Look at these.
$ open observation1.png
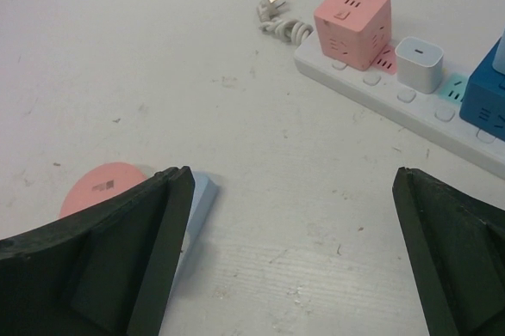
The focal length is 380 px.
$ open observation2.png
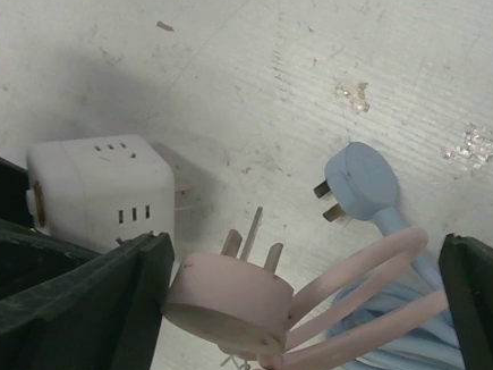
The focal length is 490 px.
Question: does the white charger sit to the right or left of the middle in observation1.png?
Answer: right

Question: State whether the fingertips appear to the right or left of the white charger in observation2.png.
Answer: right

